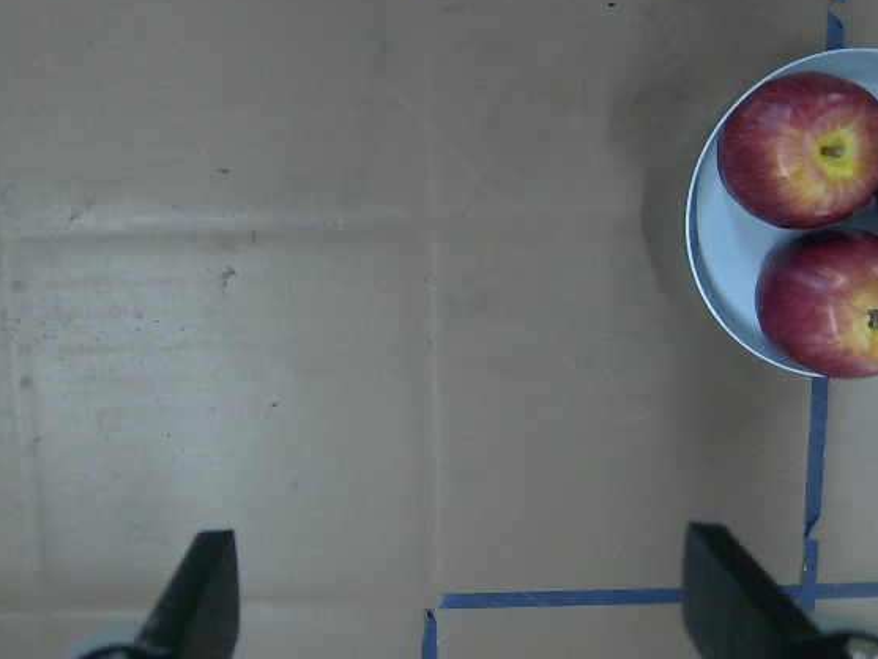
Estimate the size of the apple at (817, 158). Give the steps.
Real span ≈ 7.6 cm
Opposite edges: (743, 102), (870, 198)
Span in pixels = sqrt((870 - 743)^2 + (198 - 102)^2) = 159 px
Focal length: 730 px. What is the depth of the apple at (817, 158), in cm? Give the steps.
Depth = focal length * real span / span in pixels = 730 * 7.6 / 159 = 34.9 cm
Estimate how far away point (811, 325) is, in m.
0.37
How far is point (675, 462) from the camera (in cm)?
43.9
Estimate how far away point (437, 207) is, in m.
0.42
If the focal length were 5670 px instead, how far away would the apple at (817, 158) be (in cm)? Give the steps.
Depth = focal length * real span / span in pixels = 5670 * 7.6 / 159 = 271.0 cm
